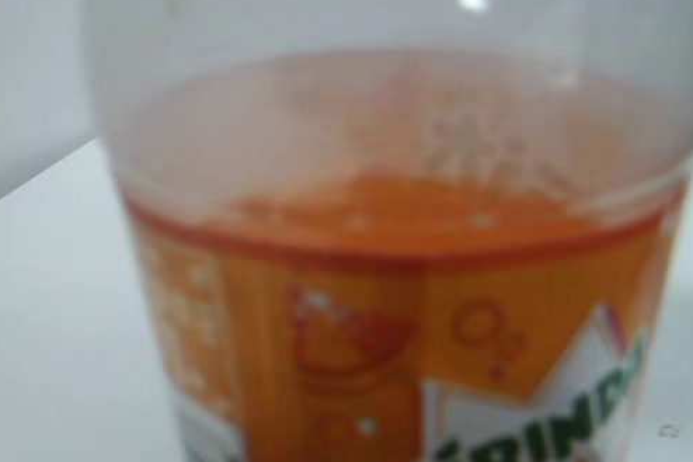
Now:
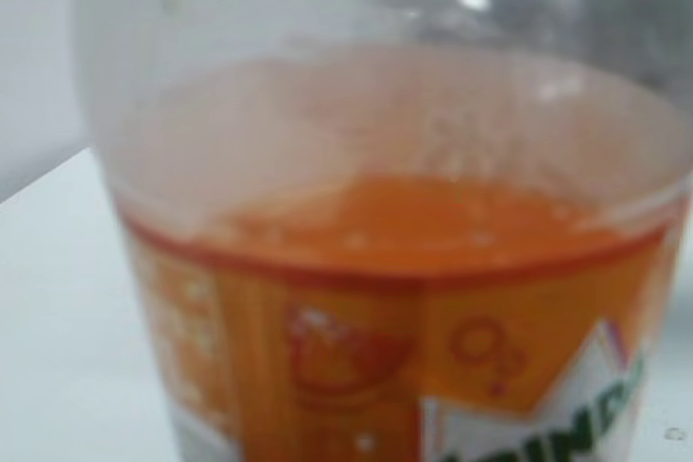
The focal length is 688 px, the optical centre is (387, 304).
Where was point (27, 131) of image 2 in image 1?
[24, 129]
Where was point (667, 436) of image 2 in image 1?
[661, 433]
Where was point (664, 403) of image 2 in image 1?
[660, 402]
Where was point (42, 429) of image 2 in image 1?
[41, 428]
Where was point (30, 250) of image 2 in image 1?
[27, 249]
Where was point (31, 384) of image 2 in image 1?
[29, 383]
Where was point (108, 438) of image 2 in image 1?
[107, 438]
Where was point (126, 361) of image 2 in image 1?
[124, 360]
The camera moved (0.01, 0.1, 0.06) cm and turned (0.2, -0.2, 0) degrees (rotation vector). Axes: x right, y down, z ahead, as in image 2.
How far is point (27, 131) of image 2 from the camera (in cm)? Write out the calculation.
Match in image 1: (24, 129)
Lens distortion: small
Without the rotation = (24, 129) rotated by (-0.2, 0.2, 0) degrees = (27, 132)
Shift in y = 132 - 131 = 1 px, too small to triangulate
Depth by eye ~ 50.8 cm
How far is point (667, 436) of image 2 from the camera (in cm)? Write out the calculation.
Match in image 1: (661, 433)
Lens distortion: small
Without the rotation = (661, 433) rotated by (-0.2, 0.2, 0) degrees = (664, 436)
Shift in x = 664 - 667 = -3 px, too small to triangulate
Depth by eye ~ 27.2 cm
